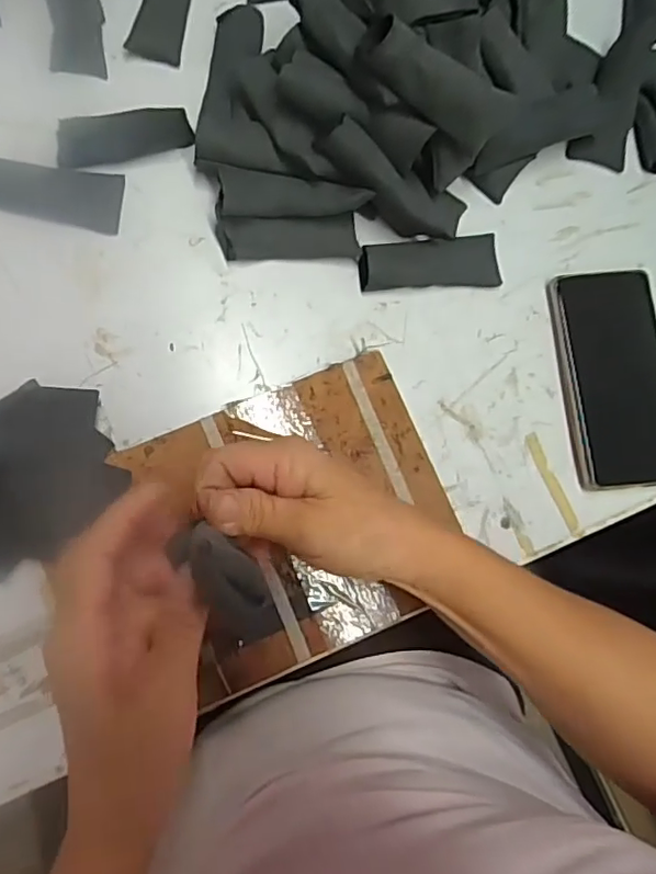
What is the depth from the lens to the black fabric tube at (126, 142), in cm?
45.8
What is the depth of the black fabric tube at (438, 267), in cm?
45.1
